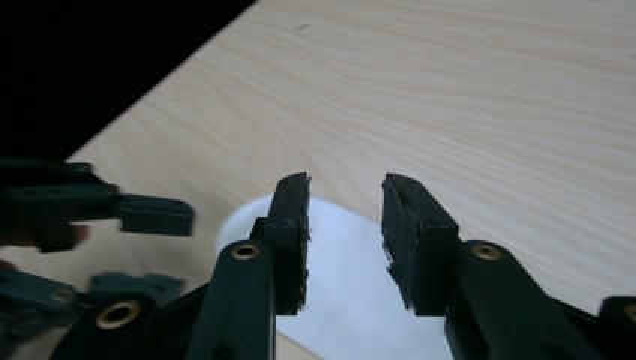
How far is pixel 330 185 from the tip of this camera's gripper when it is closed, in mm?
113

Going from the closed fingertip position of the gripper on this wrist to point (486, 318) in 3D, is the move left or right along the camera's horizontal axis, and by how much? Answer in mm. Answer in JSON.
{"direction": "right", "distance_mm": 20}

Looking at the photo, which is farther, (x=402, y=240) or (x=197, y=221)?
(x=197, y=221)

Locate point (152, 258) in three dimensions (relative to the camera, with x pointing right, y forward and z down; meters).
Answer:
(-0.121, 0.238, 0.058)

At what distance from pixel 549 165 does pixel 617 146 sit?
0.118 ft

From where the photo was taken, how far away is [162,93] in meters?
0.362

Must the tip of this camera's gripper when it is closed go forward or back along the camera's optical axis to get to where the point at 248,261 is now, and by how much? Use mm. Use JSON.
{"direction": "back", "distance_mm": 46}

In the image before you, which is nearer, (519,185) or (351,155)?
(519,185)

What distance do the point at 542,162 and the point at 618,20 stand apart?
0.448ft

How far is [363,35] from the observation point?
30.8cm

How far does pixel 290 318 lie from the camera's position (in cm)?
18.4

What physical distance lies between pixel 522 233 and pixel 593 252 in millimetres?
30

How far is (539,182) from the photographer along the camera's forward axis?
0.183 meters

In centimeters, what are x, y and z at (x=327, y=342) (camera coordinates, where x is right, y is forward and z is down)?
(0.5, 17.1, 8.6)

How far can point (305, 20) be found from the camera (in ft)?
1.164

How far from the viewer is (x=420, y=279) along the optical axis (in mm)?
76

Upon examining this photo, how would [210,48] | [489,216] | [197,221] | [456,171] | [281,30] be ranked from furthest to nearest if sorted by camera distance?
[210,48], [281,30], [197,221], [456,171], [489,216]

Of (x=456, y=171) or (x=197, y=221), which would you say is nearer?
(x=456, y=171)

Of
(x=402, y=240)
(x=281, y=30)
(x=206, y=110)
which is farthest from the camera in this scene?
(x=281, y=30)

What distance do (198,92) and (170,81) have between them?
58 mm

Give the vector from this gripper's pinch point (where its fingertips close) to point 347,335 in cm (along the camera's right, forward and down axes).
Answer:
(0.7, 5.8, 7.5)

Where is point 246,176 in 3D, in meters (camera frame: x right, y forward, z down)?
(-0.055, 0.254, -0.003)

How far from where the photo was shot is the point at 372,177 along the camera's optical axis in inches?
8.60

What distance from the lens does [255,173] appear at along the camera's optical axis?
253 millimetres

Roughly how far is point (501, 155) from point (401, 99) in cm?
8.4

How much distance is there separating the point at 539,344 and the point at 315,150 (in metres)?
0.208

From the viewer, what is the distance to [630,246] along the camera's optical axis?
0.505 ft
